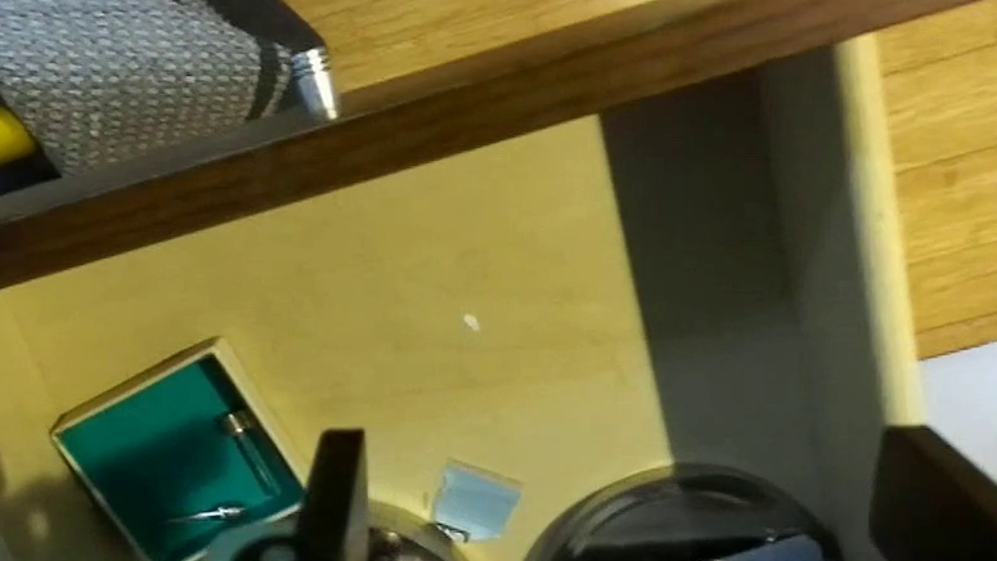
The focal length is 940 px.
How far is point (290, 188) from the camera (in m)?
0.228
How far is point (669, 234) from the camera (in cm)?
33.9
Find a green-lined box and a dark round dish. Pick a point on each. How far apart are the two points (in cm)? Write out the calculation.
Green-lined box: at (167, 457), depth ≈ 36.1 cm
Dark round dish: at (695, 520), depth ≈ 37.8 cm
Offset in the image plane ≈ 20.8 cm
Depth offset = 37.8 - 36.1 = 1.7 cm
Total distance = sqrt(offset in the image plane^2 + depth offset^2) = sqrt(20.8^2 + 1.7^2) = 20.9 cm
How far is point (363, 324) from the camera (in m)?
0.349
